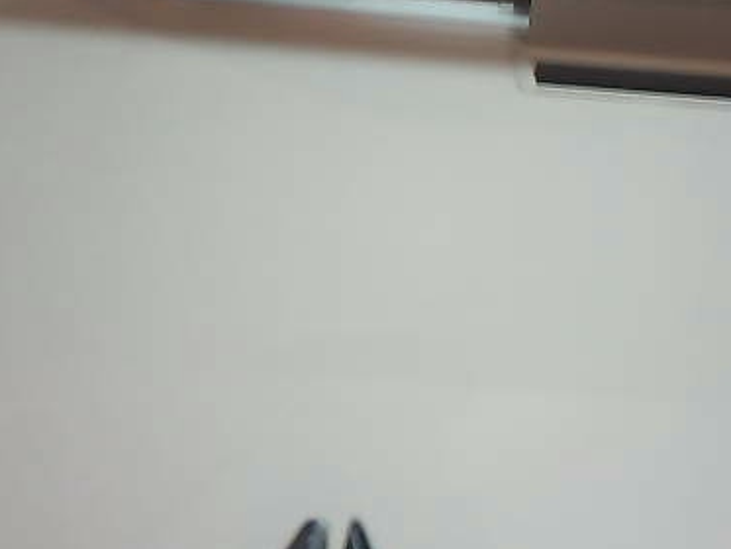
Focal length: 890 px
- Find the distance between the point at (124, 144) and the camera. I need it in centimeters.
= 54.9
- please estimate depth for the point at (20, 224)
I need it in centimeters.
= 46.2
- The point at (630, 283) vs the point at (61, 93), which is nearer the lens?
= point at (630, 283)
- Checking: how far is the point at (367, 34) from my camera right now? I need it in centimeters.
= 76.1
